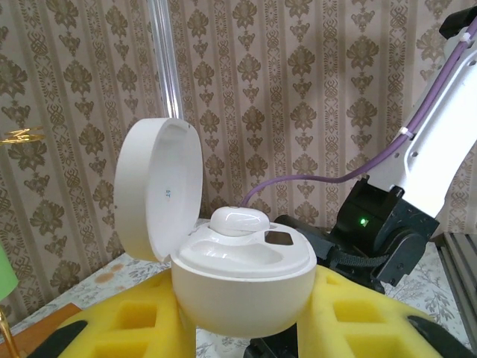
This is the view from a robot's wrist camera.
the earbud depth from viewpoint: 4 inches.
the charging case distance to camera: 3 inches.
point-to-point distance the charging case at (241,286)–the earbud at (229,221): 1 inch.
